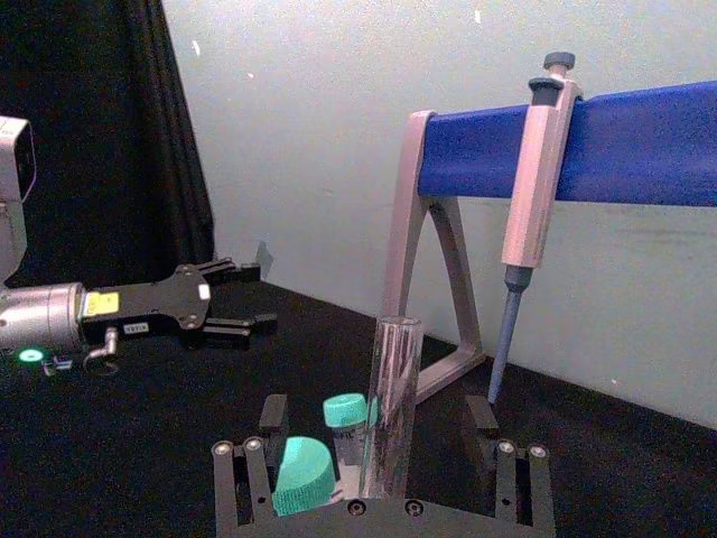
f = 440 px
Which one is closer up, pixel (260,306) or pixel (491,355)?
A: pixel (260,306) B: pixel (491,355)
B
Pixel (164,25) and pixel (260,306): distance?
A: 62.0 centimetres B: 99.8 centimetres C: 160.8 centimetres
A
Give the 3D distance separating pixel (224,55) and pixel (236,220).
A: 14.8 centimetres B: 30.7 centimetres C: 21.3 centimetres
B
Give the 3D distance separating pixel (552,169) and pixel (355,215).
A: 38.2 centimetres B: 24.0 centimetres C: 60.9 centimetres D: 96.9 centimetres
A
Answer this for the image: pixel (552,169) closer to the camera than pixel (236,220)?
A: No B: Yes
B
How far away from the viewer does pixel (224,55) sit?
A: 11.6 centimetres B: 78.0 centimetres C: 41.3 centimetres D: 21.9 centimetres
B
